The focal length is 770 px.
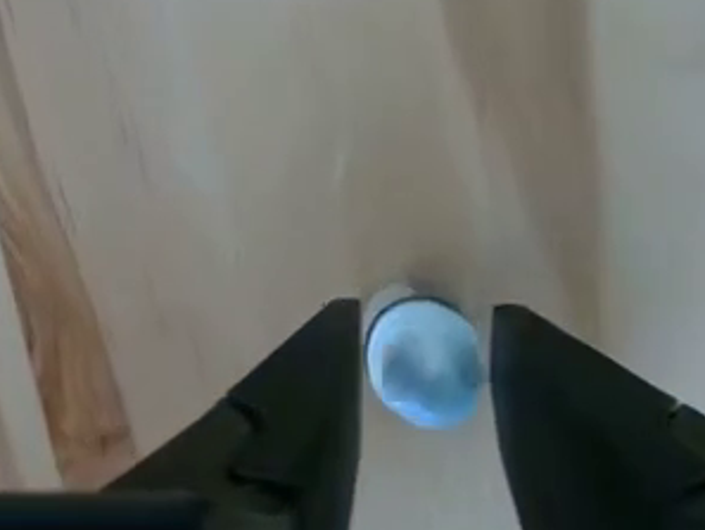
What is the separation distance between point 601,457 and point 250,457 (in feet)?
0.106

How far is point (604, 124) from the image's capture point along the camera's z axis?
15.1cm

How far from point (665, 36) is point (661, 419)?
104 mm

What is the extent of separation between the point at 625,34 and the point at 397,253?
0.208ft

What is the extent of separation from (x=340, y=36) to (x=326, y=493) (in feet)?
0.336

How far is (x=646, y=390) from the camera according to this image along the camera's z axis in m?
0.079

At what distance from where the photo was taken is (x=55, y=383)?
155 millimetres

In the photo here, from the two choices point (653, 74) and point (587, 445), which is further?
point (653, 74)

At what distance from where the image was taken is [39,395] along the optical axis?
155mm

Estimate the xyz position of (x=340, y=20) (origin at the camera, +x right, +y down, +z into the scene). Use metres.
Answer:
(-0.002, -0.049, 0.150)

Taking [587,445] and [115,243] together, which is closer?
[587,445]

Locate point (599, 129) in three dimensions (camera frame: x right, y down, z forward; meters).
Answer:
(0.049, -0.027, 0.151)

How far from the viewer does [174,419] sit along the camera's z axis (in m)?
0.155

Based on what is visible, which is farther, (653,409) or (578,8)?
(578,8)

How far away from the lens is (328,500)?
0.243 feet

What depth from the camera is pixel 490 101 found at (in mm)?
151

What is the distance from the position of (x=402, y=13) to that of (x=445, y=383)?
7.5 cm

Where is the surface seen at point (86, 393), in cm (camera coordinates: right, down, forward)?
(-5.3, 2.5, 15.5)

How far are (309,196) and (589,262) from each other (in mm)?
57

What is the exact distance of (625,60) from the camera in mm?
150

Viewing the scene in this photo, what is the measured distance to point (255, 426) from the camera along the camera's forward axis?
0.069 meters
